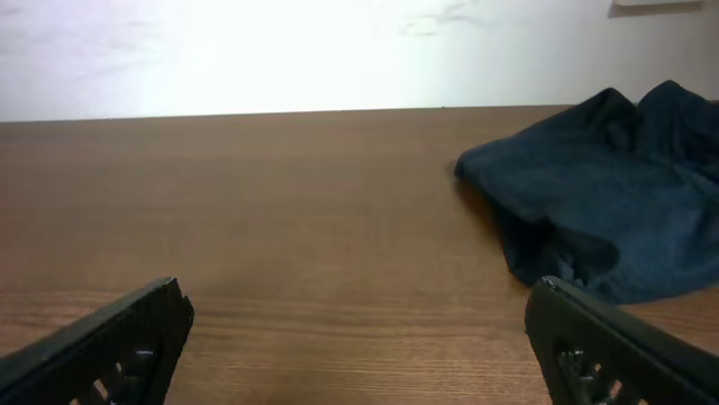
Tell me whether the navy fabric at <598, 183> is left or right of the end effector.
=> right
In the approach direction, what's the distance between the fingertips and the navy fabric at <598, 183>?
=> 8 in
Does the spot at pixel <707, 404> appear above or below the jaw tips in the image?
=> below
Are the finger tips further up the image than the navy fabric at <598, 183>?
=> no
